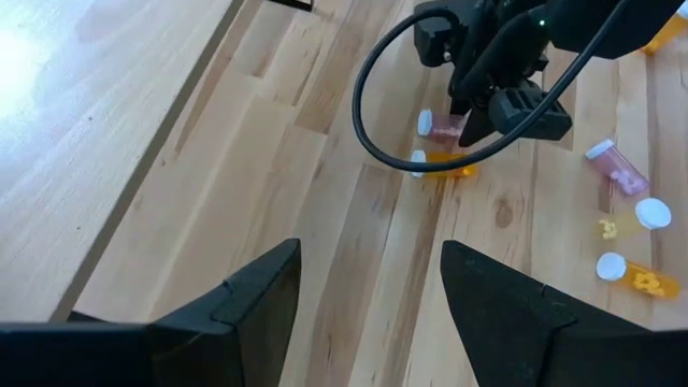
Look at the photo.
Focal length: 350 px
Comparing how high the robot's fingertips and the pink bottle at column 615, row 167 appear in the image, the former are lower.
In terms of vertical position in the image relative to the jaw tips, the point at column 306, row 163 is further up.
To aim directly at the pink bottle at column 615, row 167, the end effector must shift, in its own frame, down.
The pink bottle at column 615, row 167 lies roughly 388 mm from the fingertips.
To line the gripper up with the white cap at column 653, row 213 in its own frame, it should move 258 mm right and 62 mm down.
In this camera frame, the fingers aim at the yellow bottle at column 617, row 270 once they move down.
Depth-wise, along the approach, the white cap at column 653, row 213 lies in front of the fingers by 183 mm.
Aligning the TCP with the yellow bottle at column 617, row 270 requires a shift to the right.
